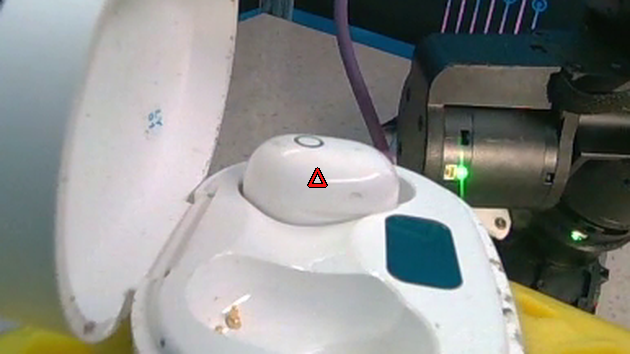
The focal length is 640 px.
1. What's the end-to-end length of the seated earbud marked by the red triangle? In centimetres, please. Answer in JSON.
{"answer_cm": 2.0}
